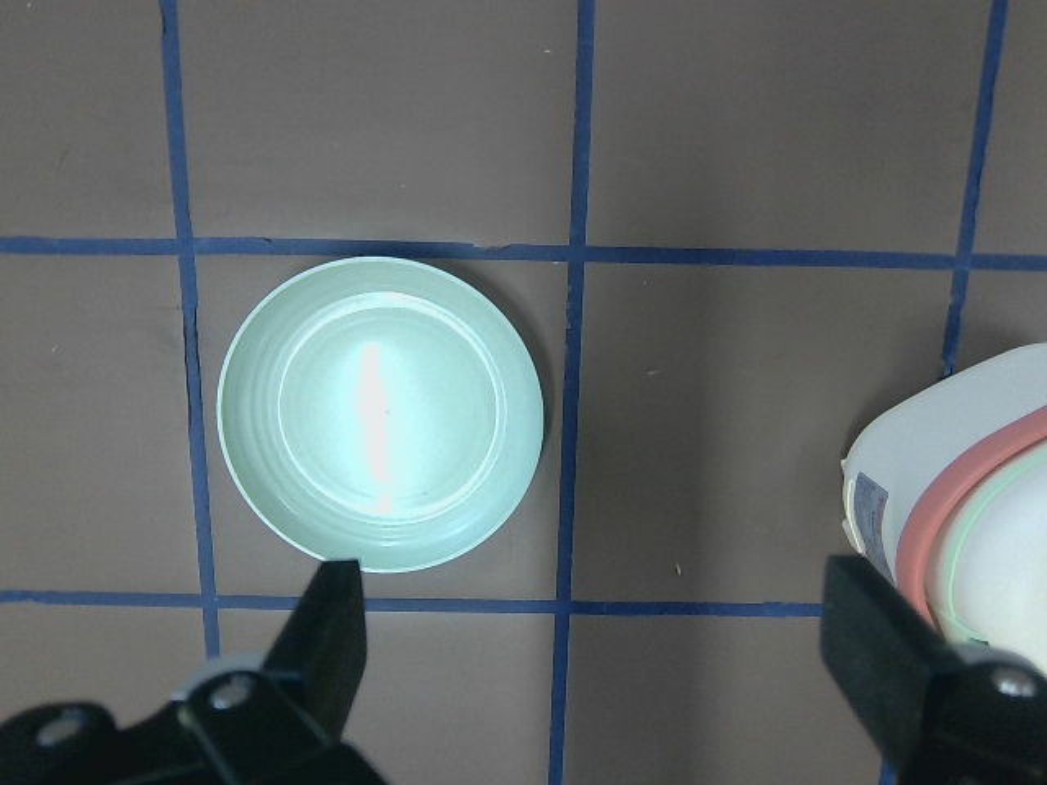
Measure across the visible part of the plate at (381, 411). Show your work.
Real size ≈ 20.8 cm
Opposite edges: (220, 371), (539, 456)
Apparent size = √((539 - 220)² + (456 - 371)²) = 330 px
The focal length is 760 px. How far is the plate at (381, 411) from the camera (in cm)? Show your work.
Distance = focal length × real size / apparent size = 760 × 20.8 / 330 = 47.9 cm
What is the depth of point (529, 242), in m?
0.474
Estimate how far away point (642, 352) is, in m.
0.485
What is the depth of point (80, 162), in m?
0.466
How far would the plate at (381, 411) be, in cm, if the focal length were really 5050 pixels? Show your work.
Distance = focal length × real size / apparent size = 5050 × 20.8 / 330 = 318.3 cm
